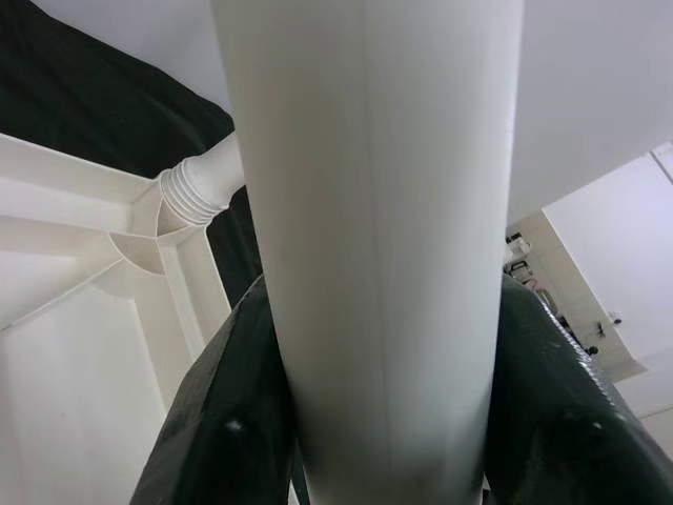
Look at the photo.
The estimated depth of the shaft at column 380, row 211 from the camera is 52 millimetres.
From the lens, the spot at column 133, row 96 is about 516 millimetres away.
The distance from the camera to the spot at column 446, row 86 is 51 millimetres.
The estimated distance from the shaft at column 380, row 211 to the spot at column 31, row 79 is 503 millimetres.
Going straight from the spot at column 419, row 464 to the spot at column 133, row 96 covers 569 millimetres.
